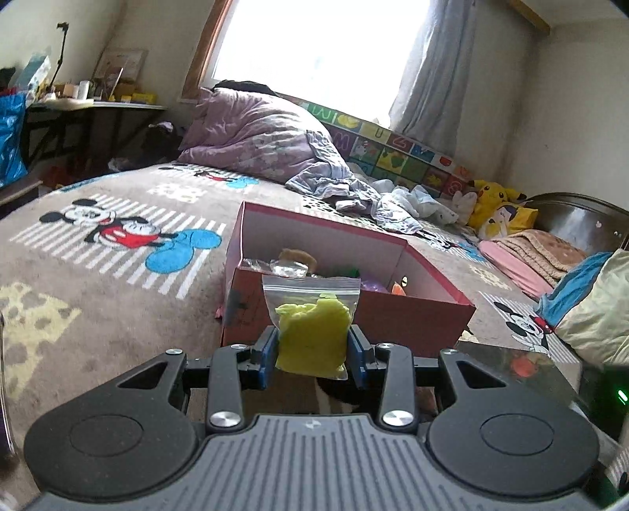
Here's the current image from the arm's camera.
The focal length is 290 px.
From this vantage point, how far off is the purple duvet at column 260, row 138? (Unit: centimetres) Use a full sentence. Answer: The distance between the lens and the purple duvet at column 260, row 138 is 111.7 cm.
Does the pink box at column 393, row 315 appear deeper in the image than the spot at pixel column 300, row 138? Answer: no
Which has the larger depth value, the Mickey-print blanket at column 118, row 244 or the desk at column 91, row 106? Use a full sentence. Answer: Between the Mickey-print blanket at column 118, row 244 and the desk at column 91, row 106, the object deeper in the scene is the desk.
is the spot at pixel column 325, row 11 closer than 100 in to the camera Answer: yes
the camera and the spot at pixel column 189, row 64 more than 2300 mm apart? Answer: no
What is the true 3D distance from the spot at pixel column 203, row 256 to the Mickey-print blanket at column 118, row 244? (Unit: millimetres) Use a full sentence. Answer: The spot at pixel column 203, row 256 and the Mickey-print blanket at column 118, row 244 sit about 139 mm from each other.
